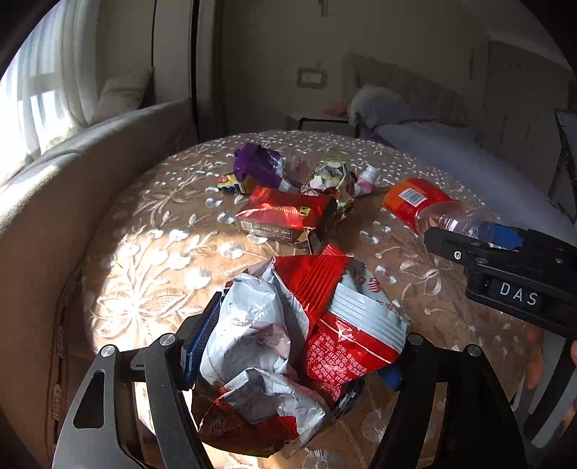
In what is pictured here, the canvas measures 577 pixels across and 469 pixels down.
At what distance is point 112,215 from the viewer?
25.8 cm

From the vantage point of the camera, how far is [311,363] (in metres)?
0.070

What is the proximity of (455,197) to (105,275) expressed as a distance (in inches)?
23.03

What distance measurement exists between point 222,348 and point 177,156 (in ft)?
1.642

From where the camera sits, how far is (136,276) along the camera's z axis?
18.0cm

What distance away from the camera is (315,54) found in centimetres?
138.1

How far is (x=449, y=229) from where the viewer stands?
129mm

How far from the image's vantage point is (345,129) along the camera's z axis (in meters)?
1.516

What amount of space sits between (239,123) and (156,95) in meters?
0.788

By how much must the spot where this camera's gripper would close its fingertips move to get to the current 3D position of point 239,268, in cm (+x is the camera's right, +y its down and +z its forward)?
(-4.5, -1.0, 6.9)

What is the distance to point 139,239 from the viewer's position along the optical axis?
22.1cm

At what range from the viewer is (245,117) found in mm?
1633

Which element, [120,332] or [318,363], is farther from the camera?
[120,332]

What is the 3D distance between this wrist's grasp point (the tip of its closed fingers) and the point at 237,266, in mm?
85

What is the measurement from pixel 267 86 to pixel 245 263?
1845 millimetres

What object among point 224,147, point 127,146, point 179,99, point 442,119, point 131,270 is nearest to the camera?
point 131,270

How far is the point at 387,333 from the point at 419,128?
178.3 cm

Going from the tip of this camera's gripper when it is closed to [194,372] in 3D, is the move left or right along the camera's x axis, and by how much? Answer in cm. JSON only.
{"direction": "left", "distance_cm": 3.5}

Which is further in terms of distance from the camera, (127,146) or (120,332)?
(127,146)

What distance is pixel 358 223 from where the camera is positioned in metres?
0.264

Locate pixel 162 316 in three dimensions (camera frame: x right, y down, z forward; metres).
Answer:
(-0.103, 0.061, 0.152)

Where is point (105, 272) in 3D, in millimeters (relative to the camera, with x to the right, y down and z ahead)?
(-198, 33, 177)

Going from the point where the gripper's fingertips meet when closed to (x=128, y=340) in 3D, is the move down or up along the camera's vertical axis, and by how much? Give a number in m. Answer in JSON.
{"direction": "down", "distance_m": 0.043}

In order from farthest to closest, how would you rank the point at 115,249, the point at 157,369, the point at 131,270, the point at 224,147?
the point at 224,147, the point at 115,249, the point at 131,270, the point at 157,369

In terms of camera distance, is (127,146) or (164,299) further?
(127,146)

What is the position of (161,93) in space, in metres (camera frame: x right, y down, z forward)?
(-0.817, -0.941, 1.005)

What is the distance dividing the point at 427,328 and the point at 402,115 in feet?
5.948
